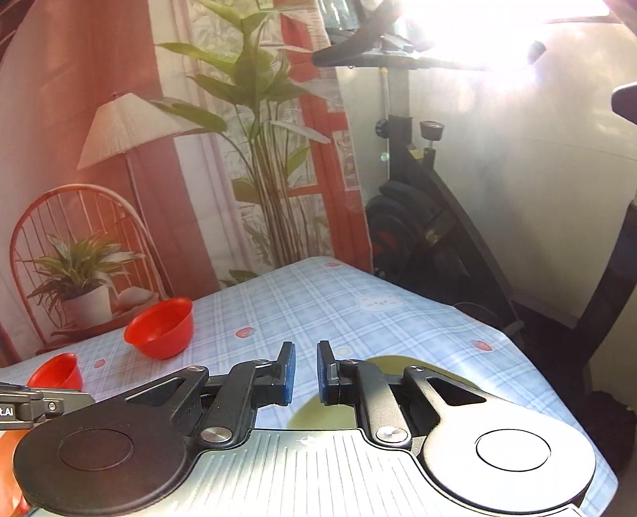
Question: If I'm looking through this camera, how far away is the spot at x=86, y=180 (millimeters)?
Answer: Roughly 468 millimeters

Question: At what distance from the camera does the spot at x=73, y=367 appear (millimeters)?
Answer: Roughly 331 millimeters

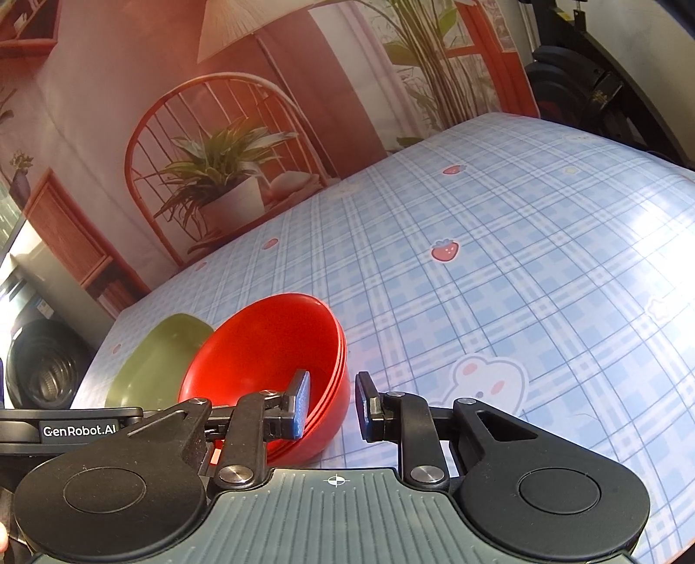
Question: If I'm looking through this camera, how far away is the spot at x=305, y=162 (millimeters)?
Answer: Roughly 604 millimeters

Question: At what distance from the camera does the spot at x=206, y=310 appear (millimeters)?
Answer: Roughly 405 millimeters

